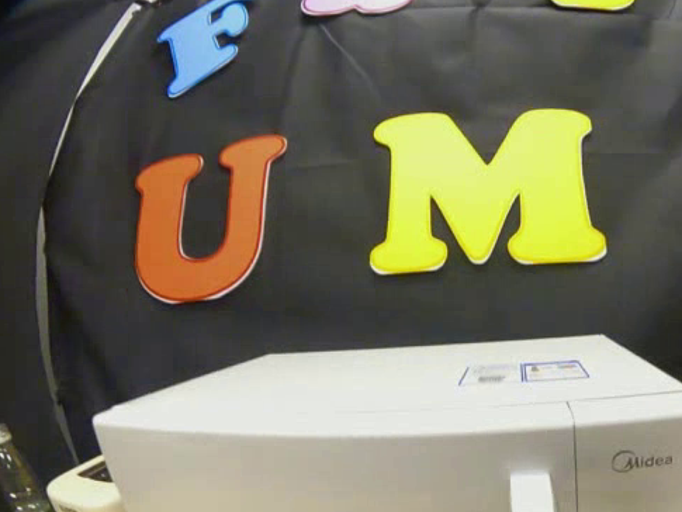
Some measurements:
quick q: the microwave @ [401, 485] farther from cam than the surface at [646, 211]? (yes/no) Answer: No
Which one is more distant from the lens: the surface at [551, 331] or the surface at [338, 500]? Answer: The surface at [551, 331] is further.
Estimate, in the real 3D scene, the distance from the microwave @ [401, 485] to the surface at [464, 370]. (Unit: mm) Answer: Around 138 mm.
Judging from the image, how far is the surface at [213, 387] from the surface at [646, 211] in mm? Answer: Straight line: 622 mm.
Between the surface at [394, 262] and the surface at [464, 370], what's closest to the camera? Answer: Should be the surface at [464, 370].
